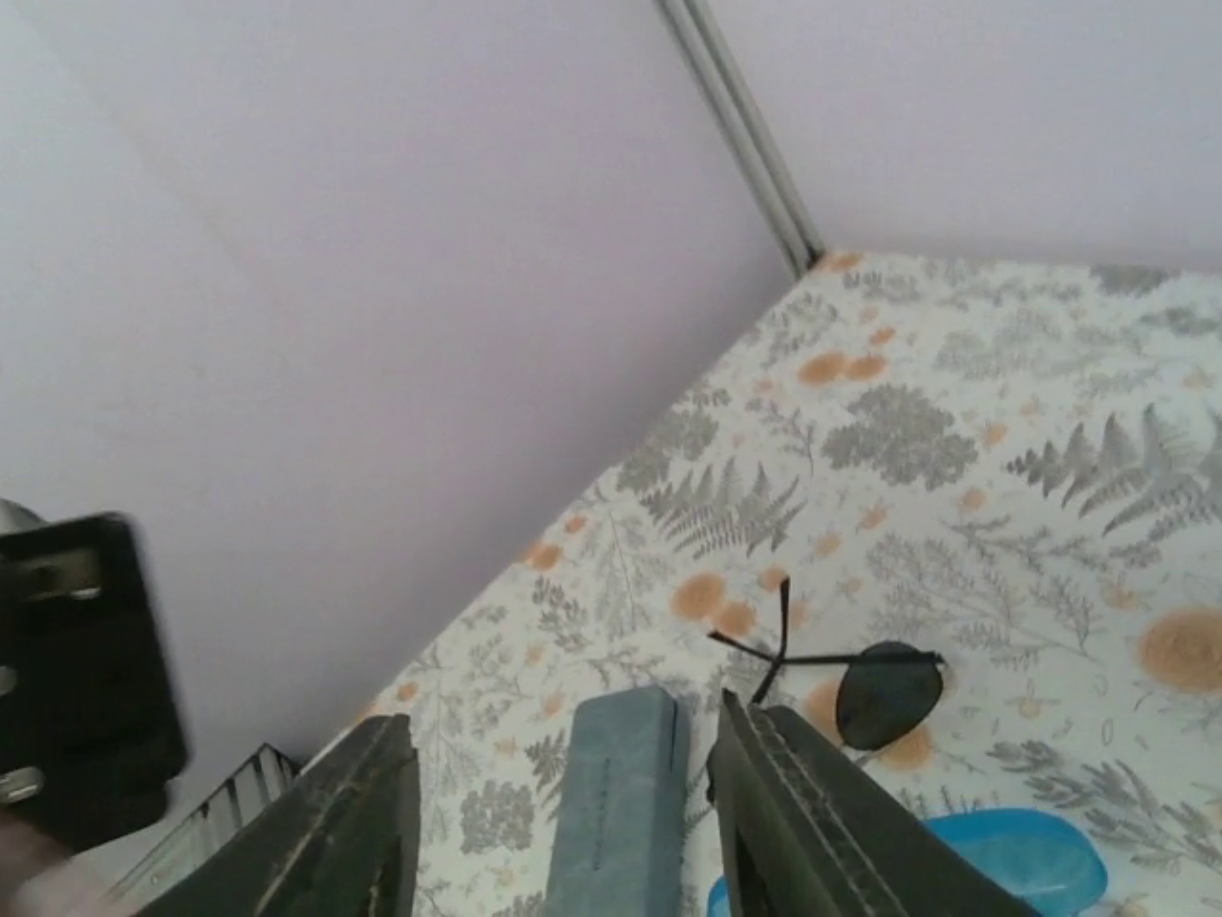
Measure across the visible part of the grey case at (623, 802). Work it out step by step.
True span ≈ 7.3 cm
Edge pixels: (560, 798), (685, 807)
Apparent span = sqrt((685 - 560)^2 + (807 - 798)^2) = 125 px
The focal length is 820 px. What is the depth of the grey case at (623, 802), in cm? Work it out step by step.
Distance from the camera = focal length * true span / apparent span = 820 * 7.3 / 125 = 47.9 cm
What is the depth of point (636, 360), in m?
0.820
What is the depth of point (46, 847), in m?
0.161
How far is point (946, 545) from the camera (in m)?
0.501
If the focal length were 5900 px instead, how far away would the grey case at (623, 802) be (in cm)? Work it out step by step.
Distance from the camera = focal length * true span / apparent span = 5900 * 7.3 / 125 = 344.6 cm
